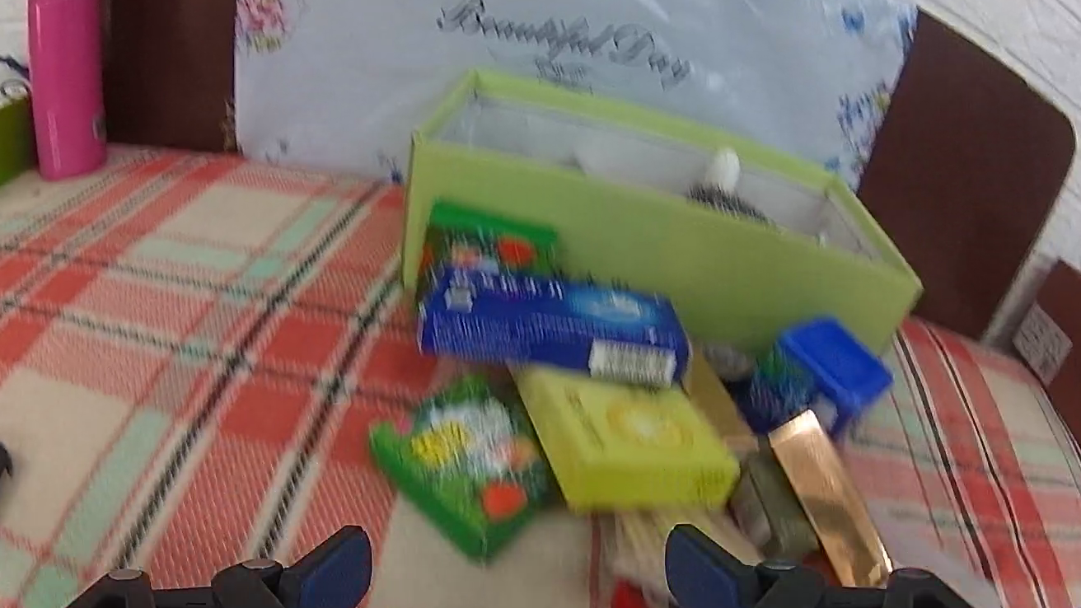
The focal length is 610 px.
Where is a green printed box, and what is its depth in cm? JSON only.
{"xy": [467, 475], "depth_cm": 22.4}
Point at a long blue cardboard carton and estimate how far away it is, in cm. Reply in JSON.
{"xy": [554, 326], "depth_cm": 24.3}
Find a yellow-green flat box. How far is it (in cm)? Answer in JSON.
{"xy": [628, 446], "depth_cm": 21.3}
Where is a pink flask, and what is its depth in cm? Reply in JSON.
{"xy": [63, 58], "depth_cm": 31.8}
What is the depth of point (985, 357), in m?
0.425
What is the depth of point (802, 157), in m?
0.396
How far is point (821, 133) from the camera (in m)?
0.382
